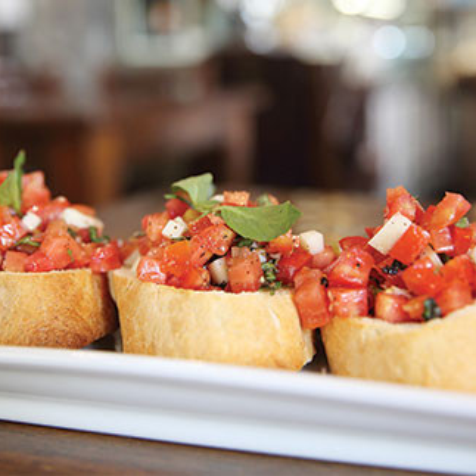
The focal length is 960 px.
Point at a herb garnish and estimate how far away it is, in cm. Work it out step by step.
Location: (239, 215)
Edge pixels: (173, 186), (289, 229)
Size in the image = sqrt((289 - 173)**2 + (229 - 186)**2) = 124 px
Physical size ~ 4.1 cm
Distance = focal length * physical size / size in the image = 960 * 4.1 / 124 = 31.7 cm
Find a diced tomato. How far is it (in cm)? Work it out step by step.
Location: (310, 298)
Edge pixels: (305, 268), (314, 327)
Size in the image = sqrt((314 - 305)**2 + (327 - 268)**2) = 60 px
Physical size ~ 1.9 cm
Distance = focal length * physical size / size in the image = 960 * 1.9 / 60 = 30.4 cm
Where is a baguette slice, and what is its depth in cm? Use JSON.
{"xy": [442, 347], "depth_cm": 28.6}
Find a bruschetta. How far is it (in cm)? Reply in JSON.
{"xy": [431, 302], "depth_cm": 29.5}
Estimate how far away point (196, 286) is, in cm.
32.2
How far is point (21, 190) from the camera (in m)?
0.378
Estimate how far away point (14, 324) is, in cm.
35.2
